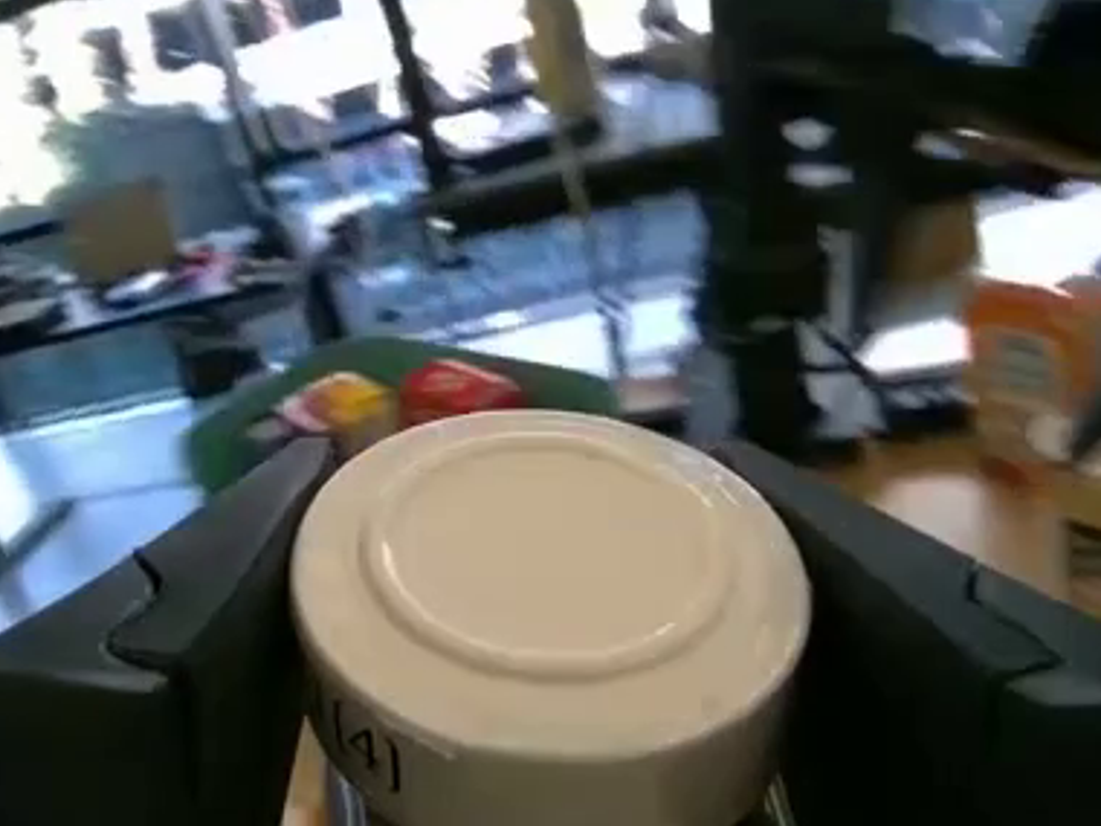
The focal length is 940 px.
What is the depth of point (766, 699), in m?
0.071
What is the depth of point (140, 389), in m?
3.987
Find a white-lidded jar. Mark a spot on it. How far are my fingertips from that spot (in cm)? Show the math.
Where the fingertips would meet: pixel (518, 483), depth ≈ 11.0 cm
White-lidded jar: pixel (551, 586), depth ≈ 7.9 cm
Ahead = object depth - fingertip depth = 7.9 - 11.0 = -3.1 cm
Right of the fingertips ≈ 0.0 cm
Down from the fingertips ≈ 0.3 cm
Distance = sqrt(ahead^2 + right^2 + down^2) = sqrt((-3.1)^2 + 0.0^2 + 0.3^2) = 3.1 cm
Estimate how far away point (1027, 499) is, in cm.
53.8
